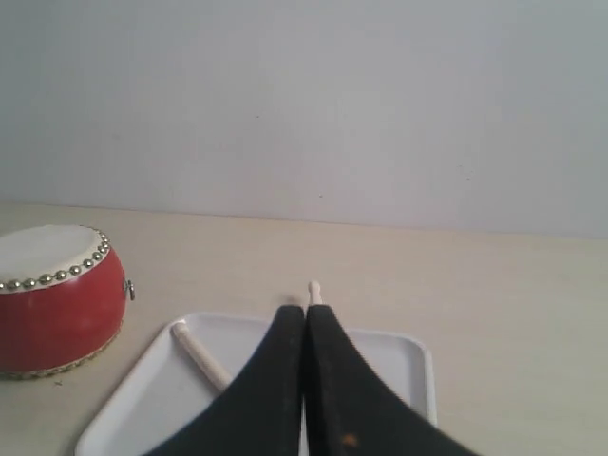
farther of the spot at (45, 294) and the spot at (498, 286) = spot at (498, 286)
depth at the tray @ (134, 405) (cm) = 38.7
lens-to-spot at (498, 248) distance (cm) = 61.4
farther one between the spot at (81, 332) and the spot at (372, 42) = spot at (372, 42)
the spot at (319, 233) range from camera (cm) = 66.6
